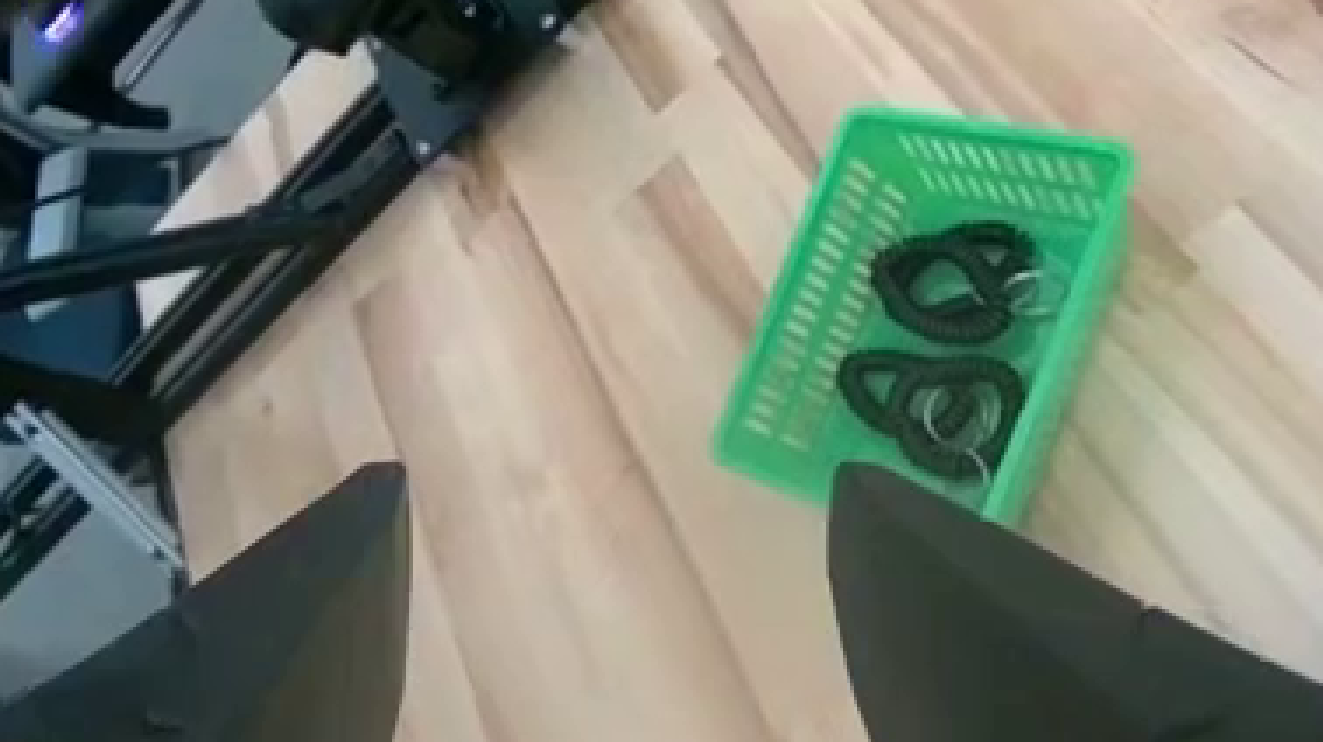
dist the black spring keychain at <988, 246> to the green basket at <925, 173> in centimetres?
Close to 3.9 centimeters.
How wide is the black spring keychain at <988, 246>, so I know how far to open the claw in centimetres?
Best guess: 5.4 centimeters.
